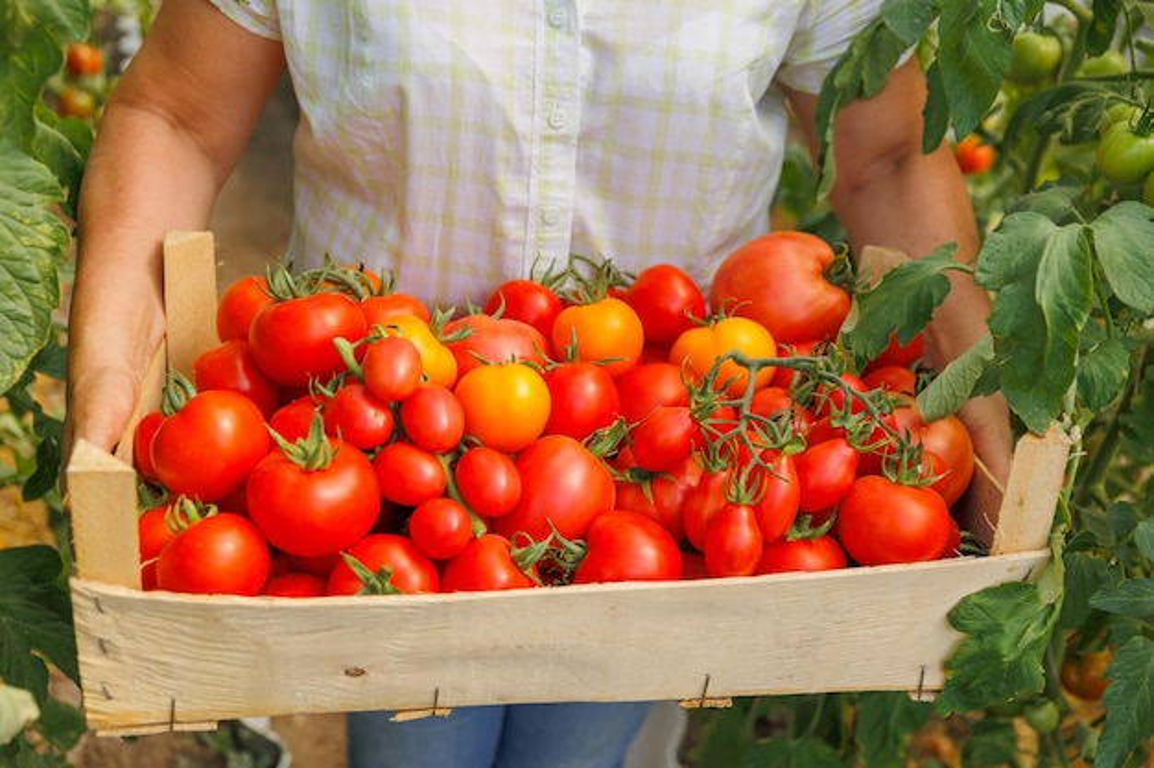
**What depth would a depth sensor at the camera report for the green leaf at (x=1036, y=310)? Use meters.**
1.068 m

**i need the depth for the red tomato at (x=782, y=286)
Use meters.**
1.261 m

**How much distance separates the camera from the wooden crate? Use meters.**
1.077 m

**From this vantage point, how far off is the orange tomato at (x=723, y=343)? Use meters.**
1.212 m

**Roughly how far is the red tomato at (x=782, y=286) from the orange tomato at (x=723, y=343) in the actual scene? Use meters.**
0.073 m

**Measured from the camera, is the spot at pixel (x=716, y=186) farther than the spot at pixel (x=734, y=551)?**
Yes

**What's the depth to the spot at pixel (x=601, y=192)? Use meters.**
1.356 m

